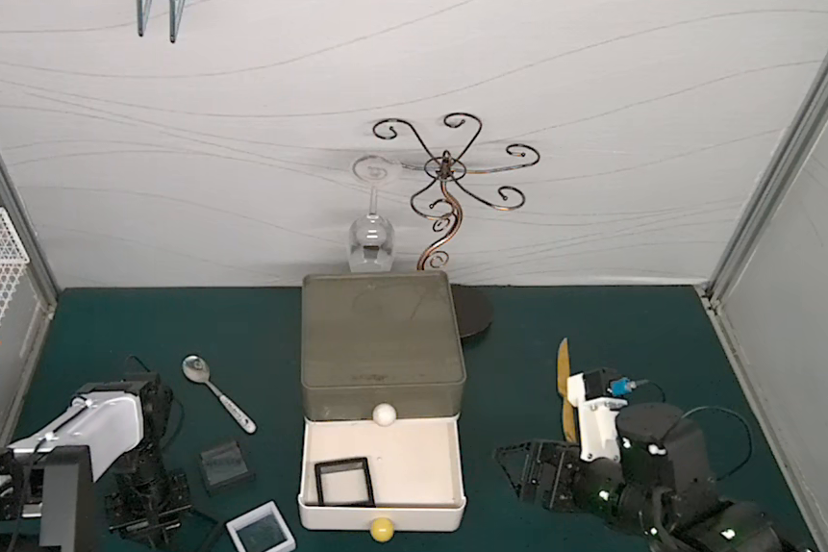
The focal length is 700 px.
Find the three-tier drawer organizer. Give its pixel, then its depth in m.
(384, 380), 0.853 m
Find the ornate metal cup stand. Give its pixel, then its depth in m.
(436, 200), 0.872 m
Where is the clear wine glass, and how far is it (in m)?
(370, 237), 0.971 m
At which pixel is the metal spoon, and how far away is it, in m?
(193, 366), 1.110 m
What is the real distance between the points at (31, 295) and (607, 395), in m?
0.991
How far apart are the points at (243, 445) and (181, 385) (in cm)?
17.1
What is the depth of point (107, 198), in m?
1.120
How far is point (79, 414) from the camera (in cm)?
64.2
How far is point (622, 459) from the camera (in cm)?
61.5
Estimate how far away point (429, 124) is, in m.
1.010
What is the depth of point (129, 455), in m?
0.708
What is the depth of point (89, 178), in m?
1.091
